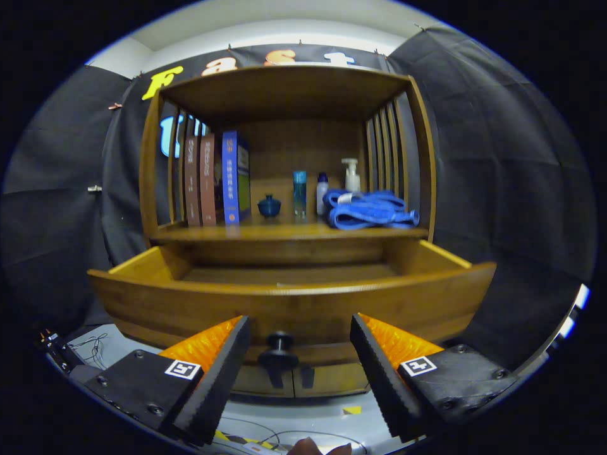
Q1. Is the camera closer to the surface at (147, 212) than to the surface at (145, 301)? Write 1 for yes and 0 for no.
A1. 0

Q2. What depth does the camera see the surface at (252, 207) at (cm)? Spell it out.
A2. Sixty-five centimetres

Q3. Give me the range from the camera to the surface at (325, 119). In cm, please. Spell it out.
A3. Sixty centimetres

Q4. What depth does the camera see the surface at (194, 232) at (cm)? Spell it out.
A4. Thirty-eight centimetres

Q5. distance from camera to the surface at (385, 377) (cm)? Spell it out.
A5. Six centimetres

Q6. Range to the surface at (229, 332) (cm)? Spell it out.
A6. Eleven centimetres

Q7. what's the real distance the surface at (325, 119) to the surface at (252, 207)
In cm, please. Spell it out.
A7. Forty-two centimetres

